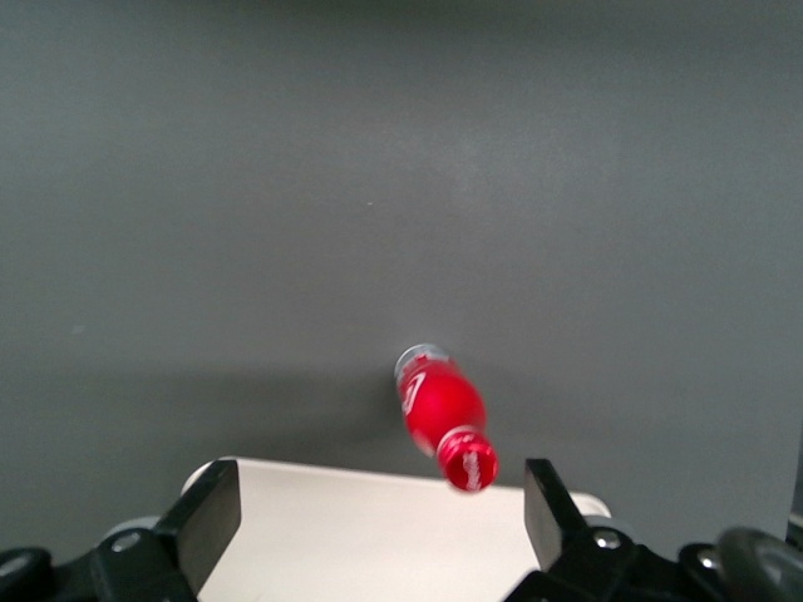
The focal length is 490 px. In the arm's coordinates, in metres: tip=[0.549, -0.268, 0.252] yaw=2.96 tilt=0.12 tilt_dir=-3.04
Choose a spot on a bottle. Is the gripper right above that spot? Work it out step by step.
Bottle: at (442, 404)
Going straight down, the gripper lands at: (363, 338)
Offset right in the image ≈ 0.043 m
Offset up in the image ≈ -0.020 m
Image right, in the arm's axes = (cos(yaw), sin(yaw)) = (cos(2.96), sin(2.96)) = (-0.984, 0.181)
Image up, in the arm's axes = (-sin(yaw), cos(yaw)) = (-0.181, -0.984)
Move = offset right × image right + offset up × image up = 0.043 × (-0.984, 0.181) + (-0.020) × (-0.181, -0.984) = (-0.039, 0.027) m
New position = tip + move = (0.549, -0.268) + (-0.039, 0.027) = (0.510, -0.241) m
Distance to move = √((-0.039)² + 0.027²) = 0.047 m
Lined up (within 0.02 m)? 0.047 ≥ 0.02, so no
